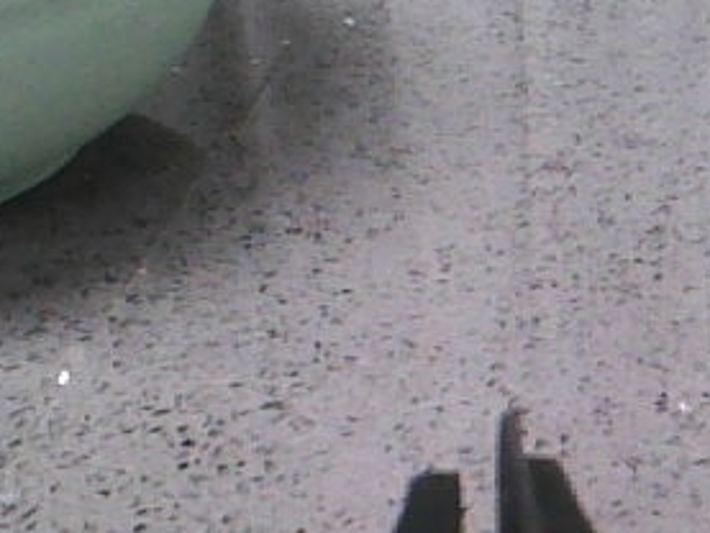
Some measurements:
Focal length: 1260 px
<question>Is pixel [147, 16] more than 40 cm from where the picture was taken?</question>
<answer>No.</answer>
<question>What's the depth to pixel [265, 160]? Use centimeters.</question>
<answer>30.7 cm.</answer>
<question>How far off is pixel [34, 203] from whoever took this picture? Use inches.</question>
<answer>11.7 in.</answer>
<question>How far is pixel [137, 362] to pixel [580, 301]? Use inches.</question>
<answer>3.4 in.</answer>
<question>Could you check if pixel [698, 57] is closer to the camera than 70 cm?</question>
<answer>Yes.</answer>
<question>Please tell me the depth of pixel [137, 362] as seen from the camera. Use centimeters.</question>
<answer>24.5 cm.</answer>
